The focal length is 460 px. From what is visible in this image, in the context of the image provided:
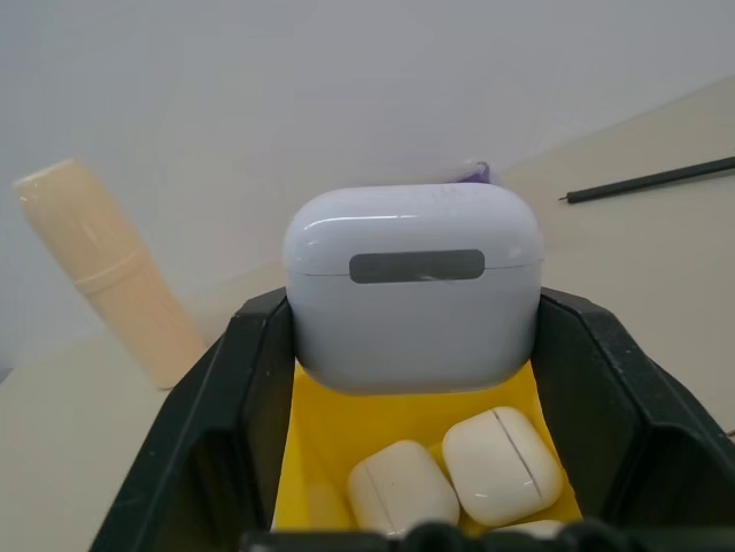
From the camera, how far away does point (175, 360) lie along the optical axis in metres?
0.35

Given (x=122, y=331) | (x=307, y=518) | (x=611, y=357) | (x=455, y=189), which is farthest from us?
(x=122, y=331)

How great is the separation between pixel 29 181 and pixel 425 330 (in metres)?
0.34

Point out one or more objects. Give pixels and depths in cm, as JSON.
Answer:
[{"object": "closed white case", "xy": [415, 288], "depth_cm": 8.3}]

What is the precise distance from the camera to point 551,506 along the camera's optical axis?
0.576ft

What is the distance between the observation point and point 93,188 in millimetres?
329

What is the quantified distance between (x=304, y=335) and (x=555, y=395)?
0.158 feet

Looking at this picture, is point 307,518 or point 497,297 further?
point 307,518

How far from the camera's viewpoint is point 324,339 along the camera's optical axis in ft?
0.29

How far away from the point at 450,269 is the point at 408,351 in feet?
0.06

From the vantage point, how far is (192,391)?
0.07 m

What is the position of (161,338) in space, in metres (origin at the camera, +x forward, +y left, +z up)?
(0.348, 0.157, -0.044)

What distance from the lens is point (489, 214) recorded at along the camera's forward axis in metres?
0.08

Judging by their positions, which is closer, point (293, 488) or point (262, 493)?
point (262, 493)

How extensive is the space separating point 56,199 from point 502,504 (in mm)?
328

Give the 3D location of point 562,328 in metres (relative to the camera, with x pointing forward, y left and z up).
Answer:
(0.081, -0.035, -0.008)

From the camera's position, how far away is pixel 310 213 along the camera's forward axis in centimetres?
8.4

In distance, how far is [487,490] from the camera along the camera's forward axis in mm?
177
